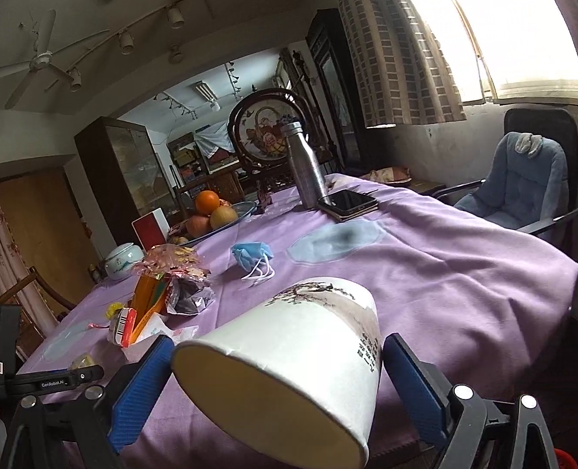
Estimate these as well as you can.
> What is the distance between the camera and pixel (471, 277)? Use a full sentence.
The range from the camera to pixel (471, 277) is 20.5 cm.
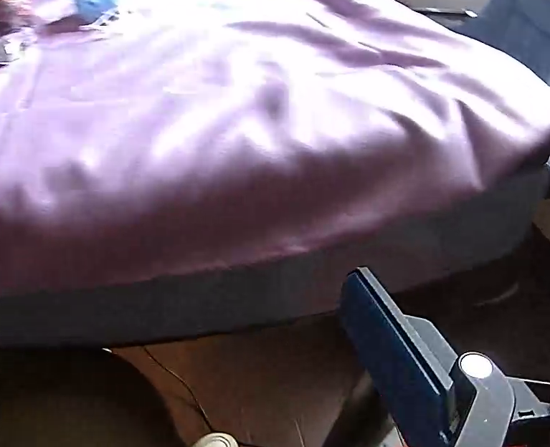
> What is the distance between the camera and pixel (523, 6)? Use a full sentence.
The range from the camera to pixel (523, 6) is 86.8 cm.
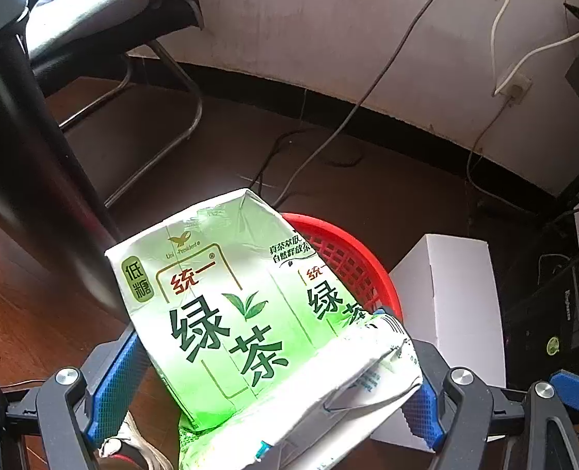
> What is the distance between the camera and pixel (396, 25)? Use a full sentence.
The range from the camera to pixel (396, 25) is 65.2 cm.
